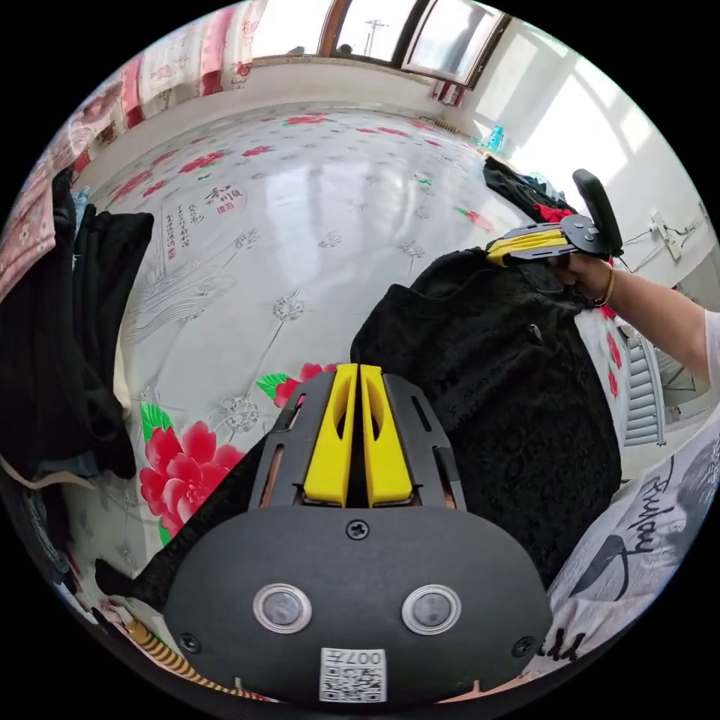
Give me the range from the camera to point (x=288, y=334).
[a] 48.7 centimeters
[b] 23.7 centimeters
[b]
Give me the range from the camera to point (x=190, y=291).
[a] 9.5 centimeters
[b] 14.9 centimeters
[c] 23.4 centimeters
[c]
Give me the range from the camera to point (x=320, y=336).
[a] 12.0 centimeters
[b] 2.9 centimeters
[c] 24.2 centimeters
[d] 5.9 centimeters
[c]
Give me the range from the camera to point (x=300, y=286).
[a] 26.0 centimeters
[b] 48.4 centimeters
[a]
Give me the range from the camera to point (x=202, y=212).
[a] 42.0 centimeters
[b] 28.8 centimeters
[b]
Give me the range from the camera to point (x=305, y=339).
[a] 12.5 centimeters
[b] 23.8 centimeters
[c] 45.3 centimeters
[b]
